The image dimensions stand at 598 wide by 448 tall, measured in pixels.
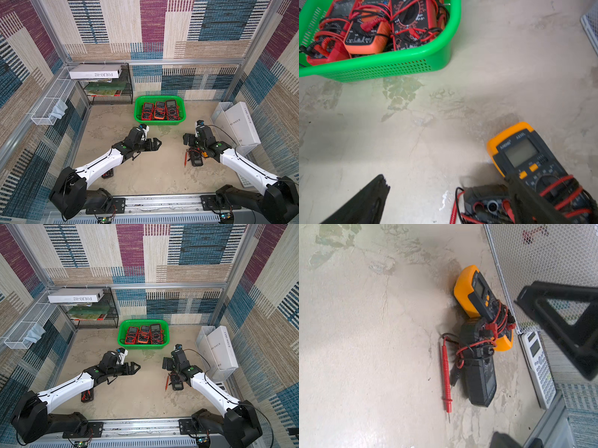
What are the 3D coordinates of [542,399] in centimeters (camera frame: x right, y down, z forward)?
(19.5, 13.0, 57.0)

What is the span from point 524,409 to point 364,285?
41.9cm

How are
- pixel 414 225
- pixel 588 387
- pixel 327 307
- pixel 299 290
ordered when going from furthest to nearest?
1. pixel 588 387
2. pixel 414 225
3. pixel 327 307
4. pixel 299 290

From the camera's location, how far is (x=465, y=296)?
1.168 feet

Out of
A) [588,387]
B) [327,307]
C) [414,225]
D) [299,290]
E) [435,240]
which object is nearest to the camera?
[299,290]

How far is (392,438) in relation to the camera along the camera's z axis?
24.9 centimetres

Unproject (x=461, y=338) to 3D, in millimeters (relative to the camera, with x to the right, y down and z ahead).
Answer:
(15, 2, 326)

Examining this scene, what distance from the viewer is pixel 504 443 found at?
3.91 inches

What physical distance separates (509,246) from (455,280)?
177mm

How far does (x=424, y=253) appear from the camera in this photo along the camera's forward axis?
0.335m

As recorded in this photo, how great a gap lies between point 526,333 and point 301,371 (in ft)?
1.590

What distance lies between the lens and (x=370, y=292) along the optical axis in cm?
24.7

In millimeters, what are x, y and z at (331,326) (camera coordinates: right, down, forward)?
(-121, -8, 202)

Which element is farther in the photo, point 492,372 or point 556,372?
point 556,372

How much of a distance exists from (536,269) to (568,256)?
5.2 centimetres

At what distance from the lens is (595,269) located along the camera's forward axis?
0.446m

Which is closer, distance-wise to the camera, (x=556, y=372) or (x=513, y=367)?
(x=513, y=367)

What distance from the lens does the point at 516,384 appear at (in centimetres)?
50.7

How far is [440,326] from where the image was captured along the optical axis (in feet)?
1.120

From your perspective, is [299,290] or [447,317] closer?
[299,290]

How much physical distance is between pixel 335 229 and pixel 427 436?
0.265m

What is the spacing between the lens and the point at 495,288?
50.1cm

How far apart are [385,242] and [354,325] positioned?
0.395ft
